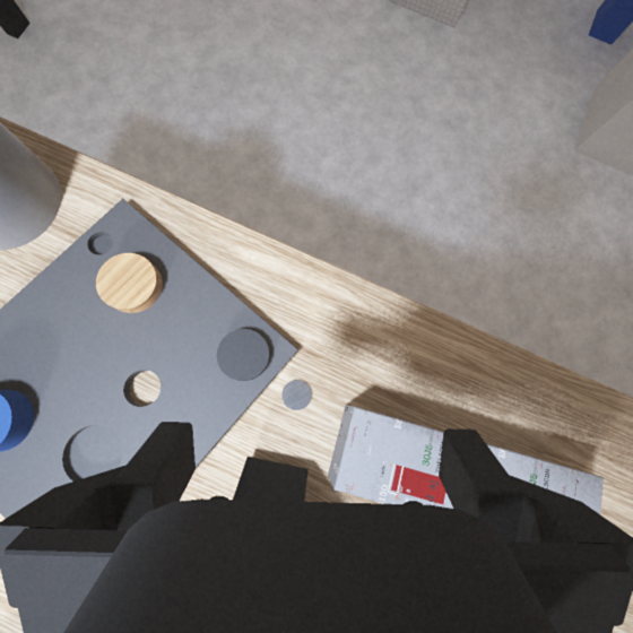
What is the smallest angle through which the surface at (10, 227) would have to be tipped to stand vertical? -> 0°
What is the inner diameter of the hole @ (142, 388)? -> 1.0 inches
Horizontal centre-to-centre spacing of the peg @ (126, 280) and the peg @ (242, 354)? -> 4.0 inches
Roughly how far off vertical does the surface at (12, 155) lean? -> 0°
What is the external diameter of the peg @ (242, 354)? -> 1.5 inches
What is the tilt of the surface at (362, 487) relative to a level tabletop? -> 0°
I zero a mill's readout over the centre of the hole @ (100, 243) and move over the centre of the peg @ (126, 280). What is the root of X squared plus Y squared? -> 1.8 inches
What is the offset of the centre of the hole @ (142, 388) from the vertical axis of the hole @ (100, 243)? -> 4.7 inches
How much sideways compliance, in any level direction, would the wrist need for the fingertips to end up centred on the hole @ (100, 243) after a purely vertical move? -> 8.2 inches
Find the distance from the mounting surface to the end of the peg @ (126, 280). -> 0.5 inches
